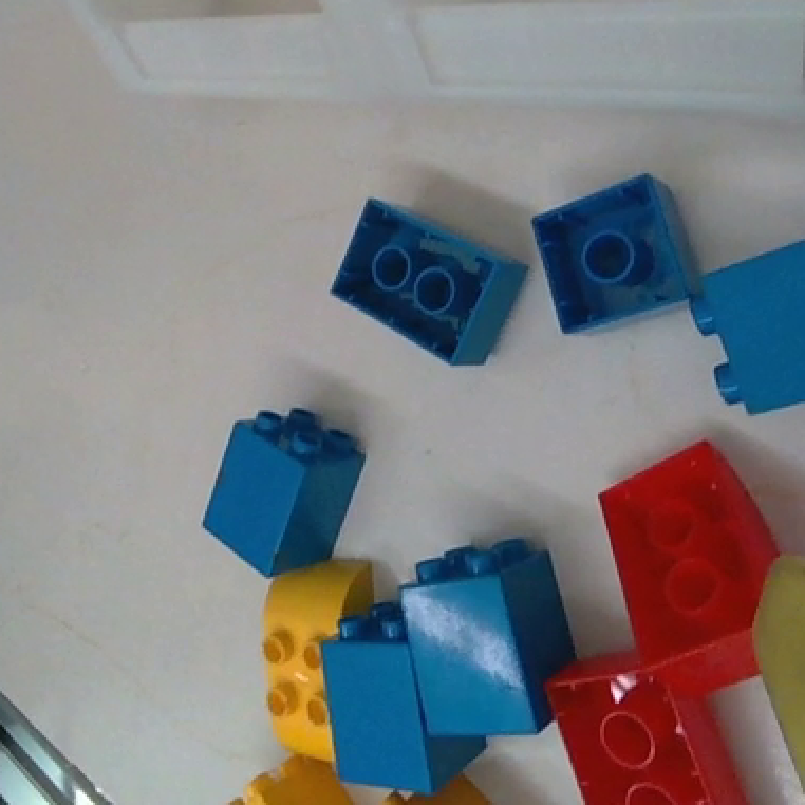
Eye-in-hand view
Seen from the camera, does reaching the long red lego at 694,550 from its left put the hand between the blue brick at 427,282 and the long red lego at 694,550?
yes
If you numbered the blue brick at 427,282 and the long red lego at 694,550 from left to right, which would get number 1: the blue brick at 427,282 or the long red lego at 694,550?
the blue brick
